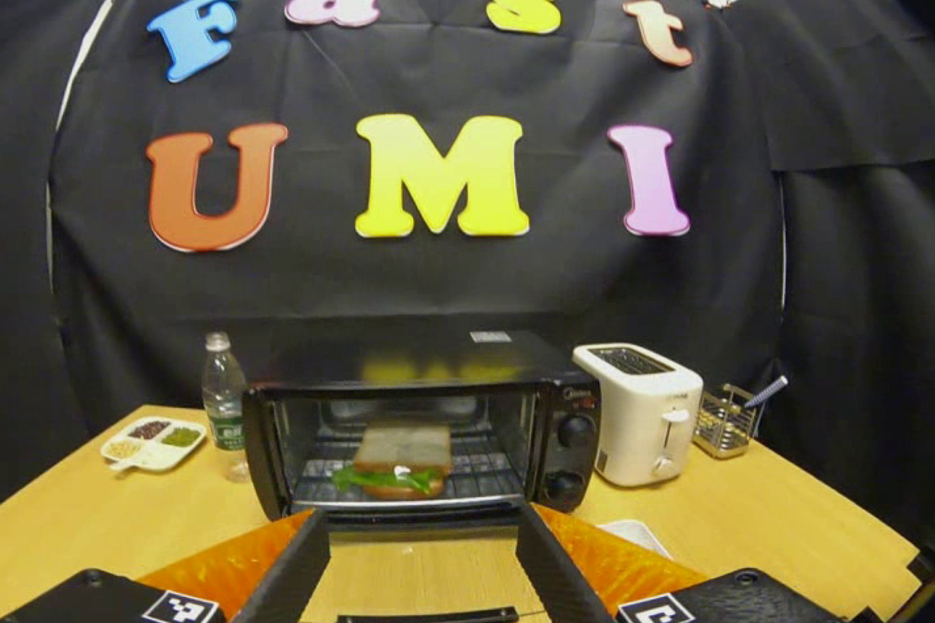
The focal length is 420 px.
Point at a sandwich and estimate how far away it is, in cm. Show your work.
Position in the image: (400, 464)
Edge pixels: (353, 460), (450, 460)
Size in pixels = 450 − 353 = 97 px
True size ≈ 9.9 cm
Distance from the camera = focal length × true size ÷ size in pixels = 420 × 9.9 ÷ 97 = 42.9 cm
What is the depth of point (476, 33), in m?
0.710
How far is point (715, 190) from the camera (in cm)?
72.7
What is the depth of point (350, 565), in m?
0.335
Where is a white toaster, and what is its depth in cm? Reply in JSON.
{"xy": [651, 388], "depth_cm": 41.1}
